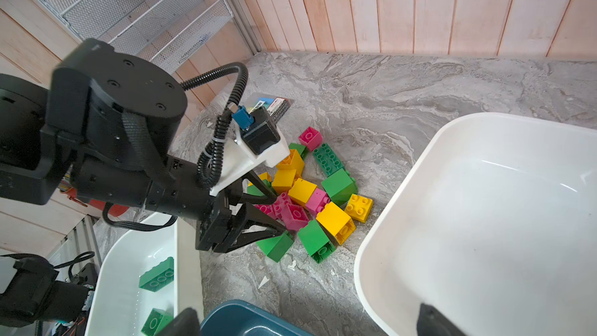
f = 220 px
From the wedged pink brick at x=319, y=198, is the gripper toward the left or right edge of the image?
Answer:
left
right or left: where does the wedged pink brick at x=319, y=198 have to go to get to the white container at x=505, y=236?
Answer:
right
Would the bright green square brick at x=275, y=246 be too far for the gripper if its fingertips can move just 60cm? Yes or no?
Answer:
no
